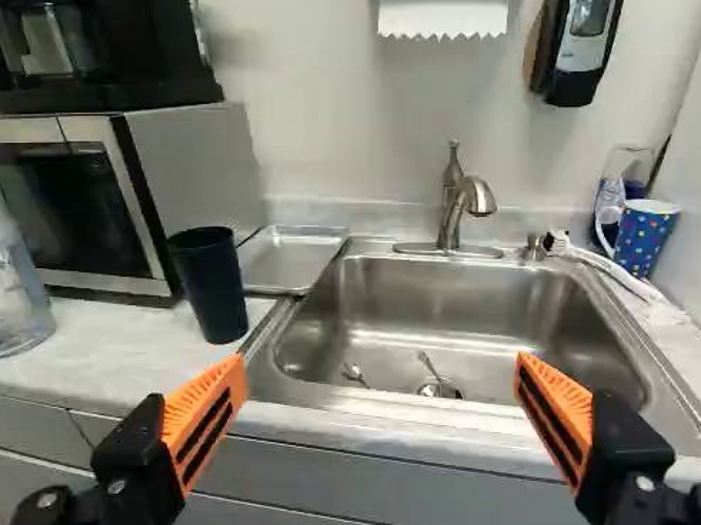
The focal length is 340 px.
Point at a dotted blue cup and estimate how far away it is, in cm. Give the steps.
Pixel: (647, 220)
Edge pixels: (631, 271), (655, 200)
Size in the image = √((655 - 631)² + (271 - 200)²) = 75 px
True size ≈ 14.4 cm
Distance from the camera = focal length · true size / size in the image = 340 · 14.4 / 75 = 65.3 cm
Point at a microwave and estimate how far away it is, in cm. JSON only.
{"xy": [99, 189], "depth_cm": 51.9}
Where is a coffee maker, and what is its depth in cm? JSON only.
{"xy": [80, 17], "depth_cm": 53.2}
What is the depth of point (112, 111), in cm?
48.6
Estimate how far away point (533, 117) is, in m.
0.76
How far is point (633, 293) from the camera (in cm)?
64.7
